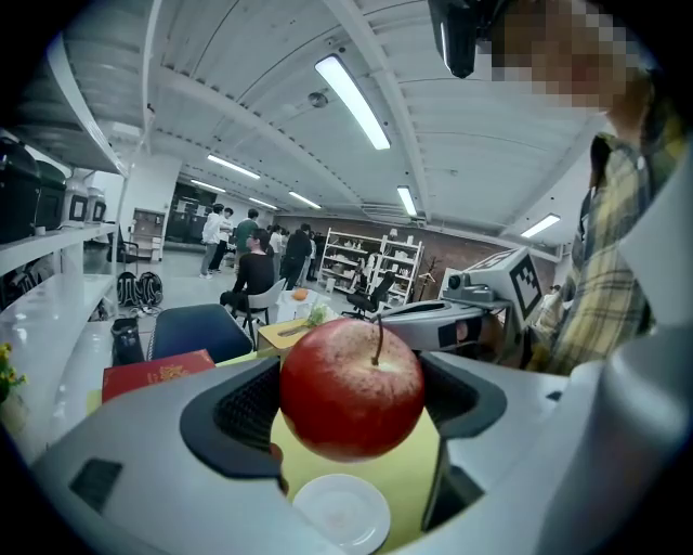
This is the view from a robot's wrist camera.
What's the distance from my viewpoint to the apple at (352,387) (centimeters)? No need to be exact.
7
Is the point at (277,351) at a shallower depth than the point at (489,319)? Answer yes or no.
No
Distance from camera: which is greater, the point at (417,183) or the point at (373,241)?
point at (373,241)
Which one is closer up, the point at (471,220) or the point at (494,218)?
point at (494,218)
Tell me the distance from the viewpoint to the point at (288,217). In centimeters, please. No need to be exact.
569
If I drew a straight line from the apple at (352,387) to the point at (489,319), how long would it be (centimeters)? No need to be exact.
16
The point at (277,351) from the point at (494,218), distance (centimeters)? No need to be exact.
463
